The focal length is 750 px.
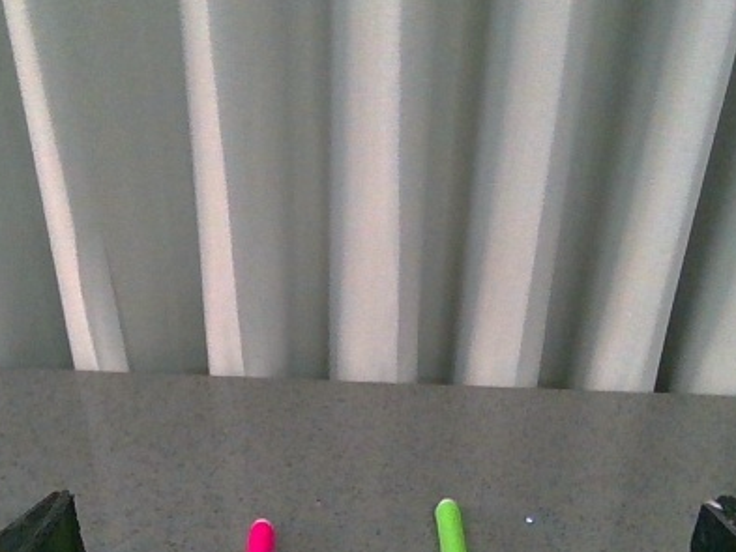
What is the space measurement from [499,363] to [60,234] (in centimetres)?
37.4

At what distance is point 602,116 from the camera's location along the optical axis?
0.583 meters

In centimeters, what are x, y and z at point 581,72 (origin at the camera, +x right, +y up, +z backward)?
(14.2, 13.6, -52.7)

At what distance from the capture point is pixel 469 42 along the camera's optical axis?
0.566 m

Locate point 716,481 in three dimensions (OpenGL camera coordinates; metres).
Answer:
(0.247, -0.147, -0.534)

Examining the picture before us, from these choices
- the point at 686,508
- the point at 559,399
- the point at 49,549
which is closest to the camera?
the point at 49,549

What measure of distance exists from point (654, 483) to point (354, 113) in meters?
0.338

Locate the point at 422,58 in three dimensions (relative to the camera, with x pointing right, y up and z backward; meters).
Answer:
(0.036, 0.147, -0.530)

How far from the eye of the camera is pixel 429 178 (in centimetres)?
59.1

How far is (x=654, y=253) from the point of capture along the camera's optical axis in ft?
1.898

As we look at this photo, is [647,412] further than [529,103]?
Yes

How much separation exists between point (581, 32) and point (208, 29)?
0.802 ft

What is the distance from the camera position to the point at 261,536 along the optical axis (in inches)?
17.37

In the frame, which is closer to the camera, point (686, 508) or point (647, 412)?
point (686, 508)

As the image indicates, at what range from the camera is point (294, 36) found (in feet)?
1.830

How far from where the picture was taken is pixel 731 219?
58.5 centimetres

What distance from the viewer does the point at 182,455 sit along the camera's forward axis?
0.535 meters

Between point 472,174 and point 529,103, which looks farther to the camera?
point 472,174

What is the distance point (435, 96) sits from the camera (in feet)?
1.867

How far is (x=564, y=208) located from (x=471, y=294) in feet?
0.327

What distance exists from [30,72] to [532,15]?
1.127ft

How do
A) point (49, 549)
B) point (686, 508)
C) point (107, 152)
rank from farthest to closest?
1. point (107, 152)
2. point (686, 508)
3. point (49, 549)

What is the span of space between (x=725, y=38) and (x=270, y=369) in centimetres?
42.1
